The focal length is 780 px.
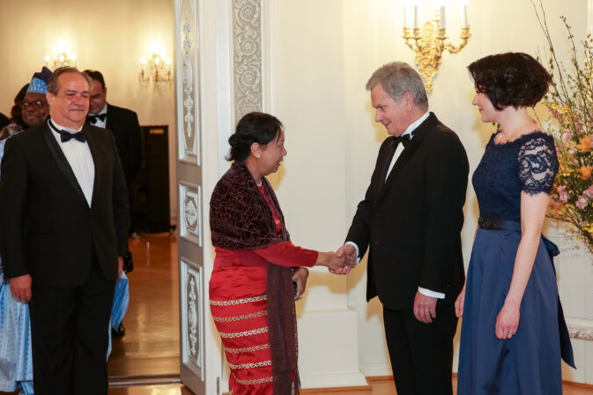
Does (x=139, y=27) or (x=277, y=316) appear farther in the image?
(x=139, y=27)

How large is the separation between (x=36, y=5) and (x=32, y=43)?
632 mm

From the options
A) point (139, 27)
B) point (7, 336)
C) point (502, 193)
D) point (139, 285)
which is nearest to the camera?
point (502, 193)

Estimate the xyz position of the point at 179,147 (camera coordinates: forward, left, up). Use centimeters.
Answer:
(500, 75, 32)

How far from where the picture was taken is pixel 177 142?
502 centimetres

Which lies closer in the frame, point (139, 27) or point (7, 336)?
point (7, 336)

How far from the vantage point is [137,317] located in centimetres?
721

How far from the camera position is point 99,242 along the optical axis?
12.8ft

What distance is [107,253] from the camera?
12.9 feet

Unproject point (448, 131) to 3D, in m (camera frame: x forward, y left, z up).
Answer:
(3.23, -0.63, 0.27)

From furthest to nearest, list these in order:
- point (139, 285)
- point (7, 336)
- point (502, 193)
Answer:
point (139, 285), point (7, 336), point (502, 193)

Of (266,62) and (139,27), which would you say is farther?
(139,27)

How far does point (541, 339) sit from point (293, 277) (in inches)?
44.7

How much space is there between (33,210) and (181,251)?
1414 millimetres

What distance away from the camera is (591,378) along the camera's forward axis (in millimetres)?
5042

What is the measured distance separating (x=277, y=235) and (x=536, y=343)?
1165 millimetres

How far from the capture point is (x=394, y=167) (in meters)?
3.33

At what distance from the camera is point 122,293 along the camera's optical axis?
14.7 feet

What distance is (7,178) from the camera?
3.76m

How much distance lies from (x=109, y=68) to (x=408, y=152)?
11.0 metres

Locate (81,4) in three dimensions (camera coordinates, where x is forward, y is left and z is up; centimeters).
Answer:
(1325, 364, 326)

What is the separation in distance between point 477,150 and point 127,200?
8.12 ft

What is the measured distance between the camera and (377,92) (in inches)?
130
